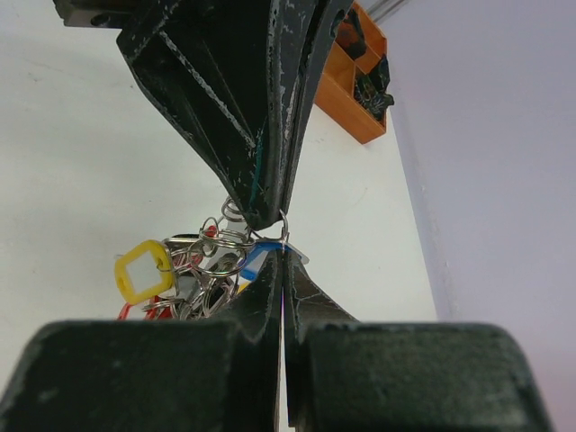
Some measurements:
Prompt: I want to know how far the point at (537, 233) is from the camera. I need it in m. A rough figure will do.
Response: about 0.54 meters

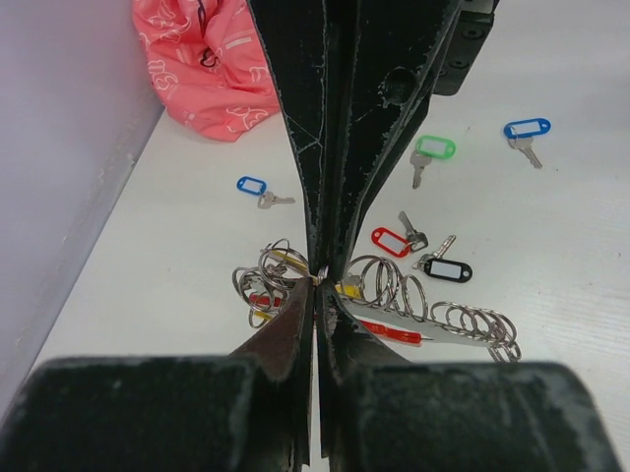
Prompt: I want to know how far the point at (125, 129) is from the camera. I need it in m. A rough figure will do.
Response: about 0.62 meters

